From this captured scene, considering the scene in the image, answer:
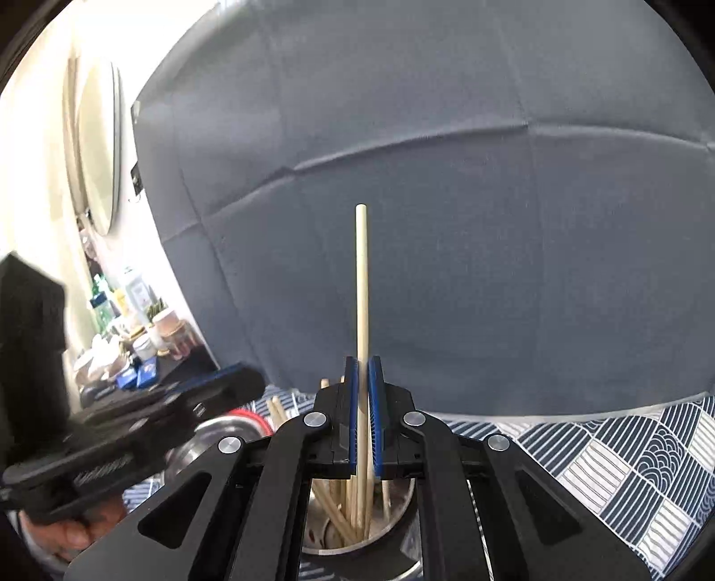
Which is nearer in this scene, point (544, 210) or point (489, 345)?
point (544, 210)

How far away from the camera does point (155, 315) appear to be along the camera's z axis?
48.8 cm

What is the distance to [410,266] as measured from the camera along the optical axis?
0.796ft

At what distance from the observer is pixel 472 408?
0.296m

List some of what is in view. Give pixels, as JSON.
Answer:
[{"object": "single pale chopstick", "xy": [361, 277]}, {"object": "patterned cloth", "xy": [626, 465]}]

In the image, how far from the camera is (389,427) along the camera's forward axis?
0.077 m

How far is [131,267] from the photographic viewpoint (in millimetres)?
512

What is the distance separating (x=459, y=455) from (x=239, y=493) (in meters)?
0.059

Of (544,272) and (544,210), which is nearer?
(544,210)

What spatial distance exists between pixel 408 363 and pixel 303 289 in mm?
146

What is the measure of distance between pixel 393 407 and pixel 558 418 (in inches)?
11.93

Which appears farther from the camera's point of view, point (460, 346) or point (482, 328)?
point (460, 346)

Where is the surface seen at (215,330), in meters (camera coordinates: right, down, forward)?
(-0.270, 0.062, 0.471)

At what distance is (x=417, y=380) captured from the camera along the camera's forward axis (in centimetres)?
30.8

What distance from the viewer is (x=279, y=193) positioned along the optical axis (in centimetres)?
26.1

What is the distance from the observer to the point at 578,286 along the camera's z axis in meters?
0.179

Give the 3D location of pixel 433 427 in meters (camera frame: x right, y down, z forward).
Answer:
(0.023, 0.039, 0.075)

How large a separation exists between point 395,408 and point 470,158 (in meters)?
0.182
